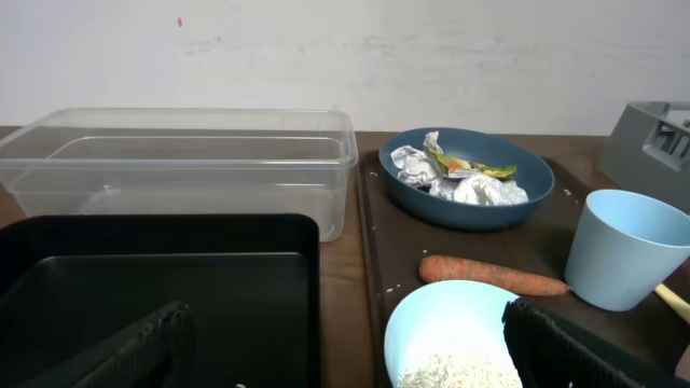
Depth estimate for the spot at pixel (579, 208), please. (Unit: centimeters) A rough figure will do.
I'd say 43 cm.

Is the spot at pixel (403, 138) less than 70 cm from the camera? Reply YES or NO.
YES

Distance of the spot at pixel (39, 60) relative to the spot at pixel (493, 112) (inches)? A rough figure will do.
~29 in

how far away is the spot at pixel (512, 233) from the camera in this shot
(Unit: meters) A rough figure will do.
0.38 m.

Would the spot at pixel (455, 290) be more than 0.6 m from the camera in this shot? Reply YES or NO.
NO

